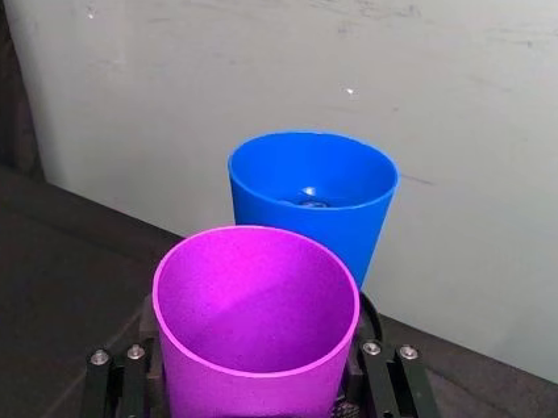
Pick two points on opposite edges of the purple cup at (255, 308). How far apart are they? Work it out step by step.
Actual span ≈ 4.5 cm
Endpoints: (251, 226), (262, 415)
Span in pixels = √((262 - 251)² + (415 - 226)²) = 189 px
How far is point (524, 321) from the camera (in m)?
0.589
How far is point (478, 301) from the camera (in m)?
0.612
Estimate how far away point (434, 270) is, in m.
0.627
